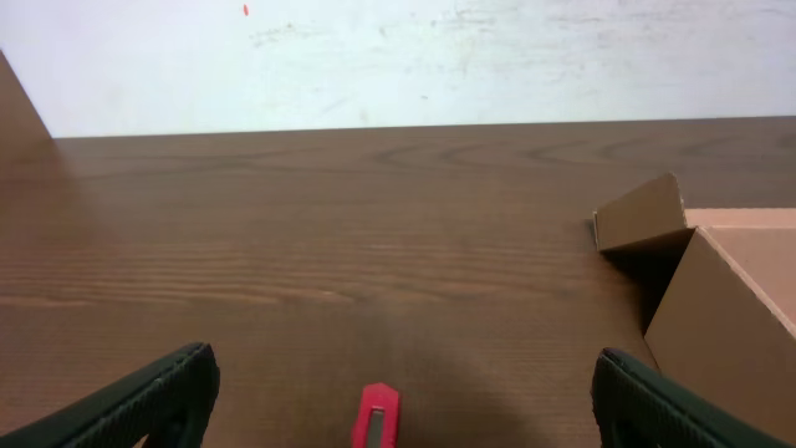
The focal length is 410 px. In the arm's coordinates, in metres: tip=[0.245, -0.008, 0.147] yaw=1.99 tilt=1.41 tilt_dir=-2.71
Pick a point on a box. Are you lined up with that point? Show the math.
Box: pixel (719, 336)
Going straight down, the gripper lands: below the image
Error right in the image ≈ 0.168 m
Error up in the image ≈ 0.084 m
Image right, in the arm's axes = (cos(yaw), sin(yaw)) = (cos(1.99), sin(1.99)) = (-0.407, 0.913)
Image up, in the arm's axes = (-sin(yaw), cos(yaw)) = (-0.913, -0.407)
Move = error right × image right + error up × image up = 0.168 × (-0.407, 0.913) + 0.084 × (-0.913, -0.407) = (-0.145, 0.119) m
Goal = tip + move = (0.245, -0.008) + (-0.145, 0.119) = (0.100, 0.111) m
Distance to move = √((-0.145)² + 0.119²) = 0.188 m
Lined up (within 0.02 m)? 0.188 ≥ 0.02, so no
